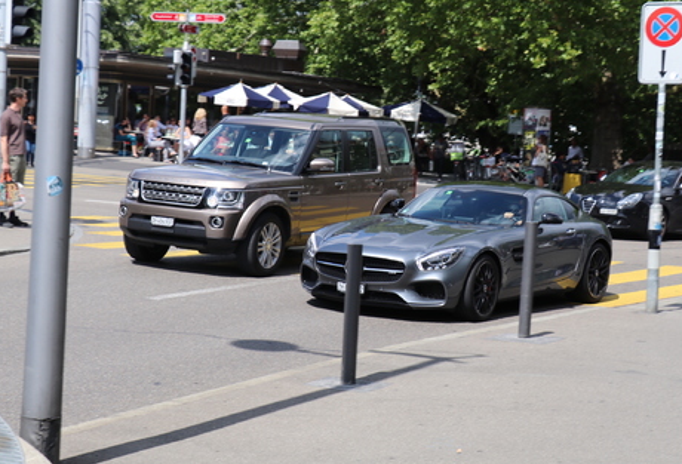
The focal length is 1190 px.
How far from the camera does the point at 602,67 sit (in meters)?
34.4

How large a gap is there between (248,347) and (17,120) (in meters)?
8.48

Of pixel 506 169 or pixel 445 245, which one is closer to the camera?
pixel 445 245

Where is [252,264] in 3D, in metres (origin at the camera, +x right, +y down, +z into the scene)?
(-1.01, 0.38, 13.64)

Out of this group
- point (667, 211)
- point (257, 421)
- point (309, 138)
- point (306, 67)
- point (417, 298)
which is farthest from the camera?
point (306, 67)

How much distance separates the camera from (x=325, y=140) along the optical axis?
14983 millimetres

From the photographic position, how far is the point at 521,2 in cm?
3375

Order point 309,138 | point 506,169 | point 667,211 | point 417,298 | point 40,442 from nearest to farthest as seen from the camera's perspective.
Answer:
1. point 40,442
2. point 417,298
3. point 309,138
4. point 667,211
5. point 506,169

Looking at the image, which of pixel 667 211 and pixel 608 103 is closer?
pixel 667 211

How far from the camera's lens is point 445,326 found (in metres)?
11.1

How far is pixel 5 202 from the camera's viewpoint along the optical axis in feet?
55.5

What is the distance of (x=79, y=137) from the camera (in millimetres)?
37868

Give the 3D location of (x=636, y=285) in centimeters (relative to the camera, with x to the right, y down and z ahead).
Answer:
(382, 69, 1528)

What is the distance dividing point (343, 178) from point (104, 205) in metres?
9.12

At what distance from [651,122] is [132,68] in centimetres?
1802

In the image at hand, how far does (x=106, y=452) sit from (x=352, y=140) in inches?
396

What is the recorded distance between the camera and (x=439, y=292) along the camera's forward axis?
36.3 ft

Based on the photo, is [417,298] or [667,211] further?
[667,211]

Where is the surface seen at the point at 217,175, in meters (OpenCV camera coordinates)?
(-1.43, -0.65, 13.67)

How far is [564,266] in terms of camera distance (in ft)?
41.8

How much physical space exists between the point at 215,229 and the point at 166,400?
6.07 m

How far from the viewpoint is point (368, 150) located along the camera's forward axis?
1582 centimetres

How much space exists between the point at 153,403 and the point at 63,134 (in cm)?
244
